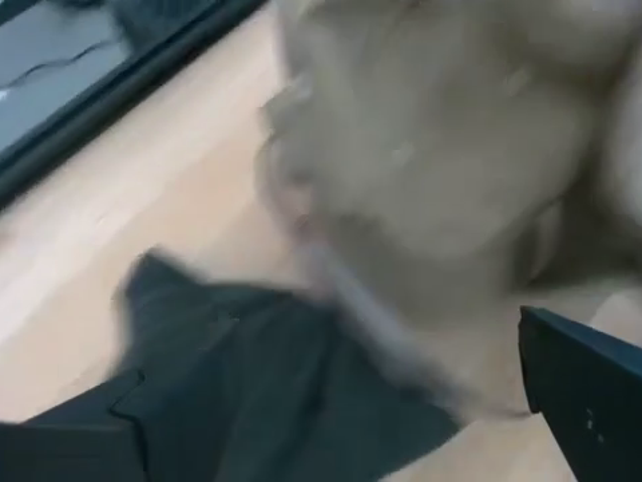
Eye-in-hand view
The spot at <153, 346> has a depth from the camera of 22.2 cm.
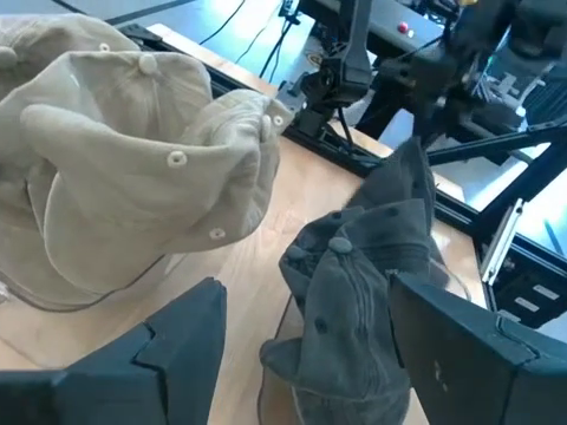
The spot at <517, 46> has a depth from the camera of 41.6 cm.
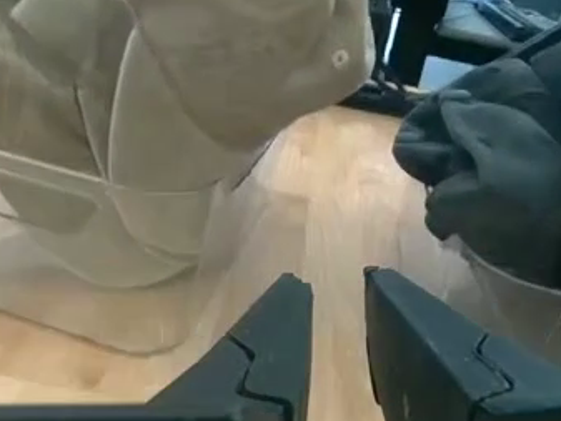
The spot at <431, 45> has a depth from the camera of 118.6 cm.
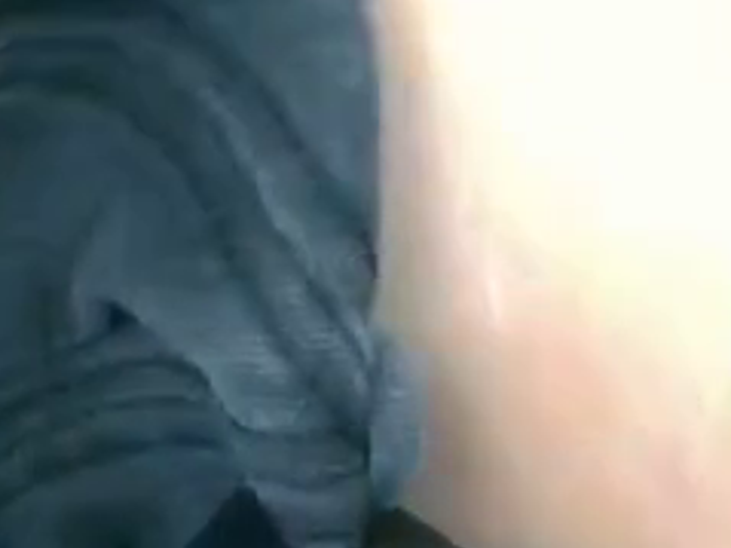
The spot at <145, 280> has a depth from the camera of 10.4 cm.
